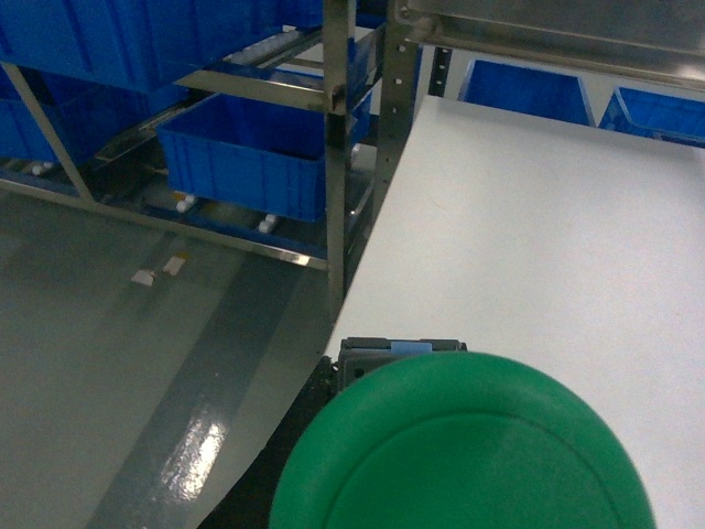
Q: Report the depth value at the point at x=131, y=272. Report lengths in cm. Just the number.
A: 132
Q: Say the depth of the green button @ x=469, y=445. Report lengths in cm. Just the number.
A: 7
Q: Give the depth of the point at x=422, y=198 relative to the camera. Report lengths in cm. Just the number.
A: 45
Q: Estimate how far from the lens the white table @ x=529, y=241 is. Report lengths in cm. Just the number.
A: 42
Q: How far away does the point at x=196, y=486 sit from the point where this was shot? Report lengths in cm. Just the number.
A: 94
Q: What is the depth value of the point at x=448, y=369? Report lengths in cm. Just the number.
A: 8
